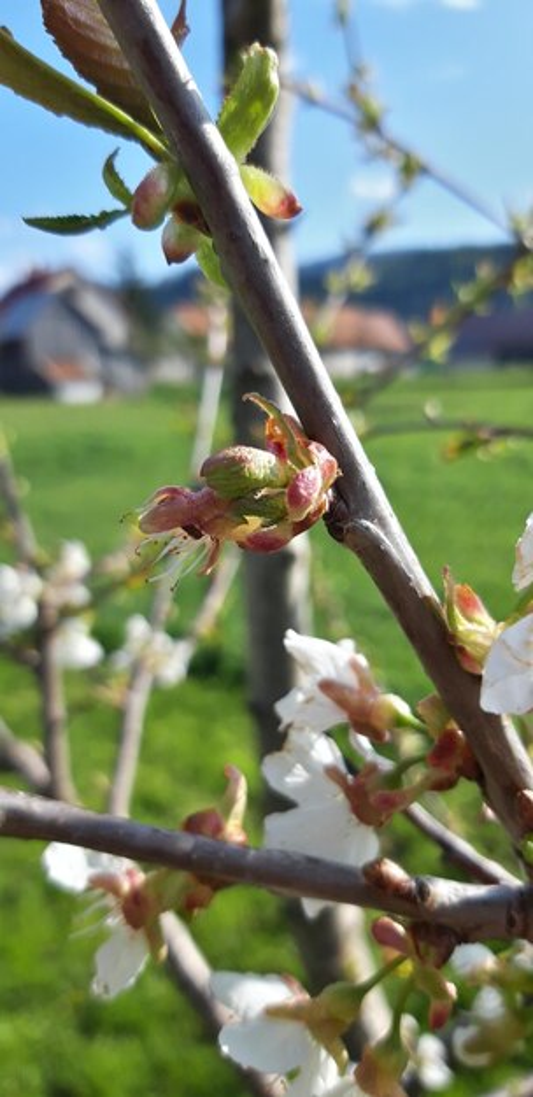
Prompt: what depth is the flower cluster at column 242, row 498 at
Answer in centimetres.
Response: 24.9 cm

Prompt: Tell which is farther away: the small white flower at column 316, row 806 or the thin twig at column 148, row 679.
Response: the thin twig

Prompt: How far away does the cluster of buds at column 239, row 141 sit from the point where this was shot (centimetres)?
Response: 26.3 cm

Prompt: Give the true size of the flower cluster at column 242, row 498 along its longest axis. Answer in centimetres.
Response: 3.0 cm

